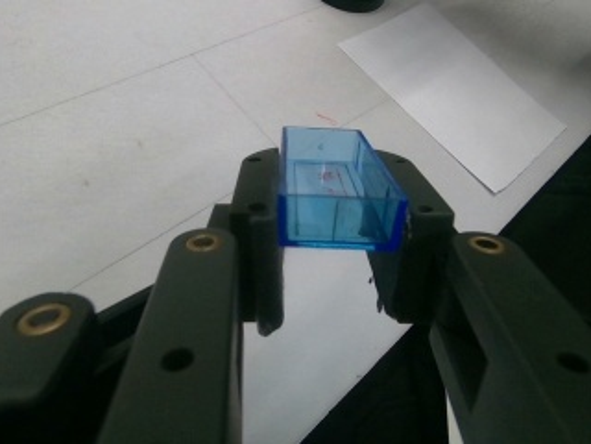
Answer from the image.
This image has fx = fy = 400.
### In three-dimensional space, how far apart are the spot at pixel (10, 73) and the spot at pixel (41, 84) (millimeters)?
17 millimeters

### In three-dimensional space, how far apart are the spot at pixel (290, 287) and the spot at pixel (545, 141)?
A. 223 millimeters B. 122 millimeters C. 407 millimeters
A

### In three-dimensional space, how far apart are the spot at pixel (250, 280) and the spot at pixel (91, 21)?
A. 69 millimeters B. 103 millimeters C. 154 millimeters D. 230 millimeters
D

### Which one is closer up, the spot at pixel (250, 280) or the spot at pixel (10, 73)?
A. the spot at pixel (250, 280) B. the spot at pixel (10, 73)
A

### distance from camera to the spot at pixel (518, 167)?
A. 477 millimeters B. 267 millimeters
B

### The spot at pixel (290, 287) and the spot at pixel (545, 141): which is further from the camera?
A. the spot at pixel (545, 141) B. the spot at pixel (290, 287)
A

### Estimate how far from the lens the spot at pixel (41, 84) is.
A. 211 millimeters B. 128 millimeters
A

